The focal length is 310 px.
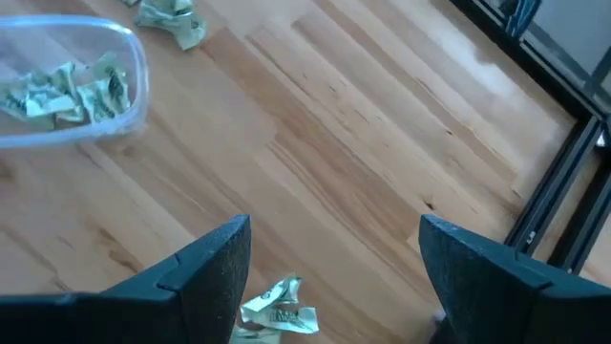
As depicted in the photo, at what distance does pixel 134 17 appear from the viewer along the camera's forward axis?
0.303 metres

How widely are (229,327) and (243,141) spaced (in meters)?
0.231

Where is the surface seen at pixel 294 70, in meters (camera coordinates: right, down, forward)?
(-0.017, -0.107, 0.327)

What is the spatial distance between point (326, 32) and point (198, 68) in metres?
0.145

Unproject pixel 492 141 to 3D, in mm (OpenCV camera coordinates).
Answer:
(211, -35, 360)

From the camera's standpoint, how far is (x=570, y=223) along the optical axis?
353 mm

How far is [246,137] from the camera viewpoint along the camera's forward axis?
0.992 ft

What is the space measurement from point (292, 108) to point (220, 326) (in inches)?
10.27

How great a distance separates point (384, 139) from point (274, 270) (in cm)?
17.5

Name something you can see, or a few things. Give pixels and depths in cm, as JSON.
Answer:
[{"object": "container", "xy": [66, 86], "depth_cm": 27.2}]

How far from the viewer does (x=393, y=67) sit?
35.3cm

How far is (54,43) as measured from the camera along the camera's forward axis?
28.3cm

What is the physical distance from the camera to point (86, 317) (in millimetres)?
38

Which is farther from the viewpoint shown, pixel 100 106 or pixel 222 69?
pixel 222 69

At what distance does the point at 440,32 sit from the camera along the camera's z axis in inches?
14.83

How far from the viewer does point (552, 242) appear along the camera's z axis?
346 mm

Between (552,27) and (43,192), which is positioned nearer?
(43,192)
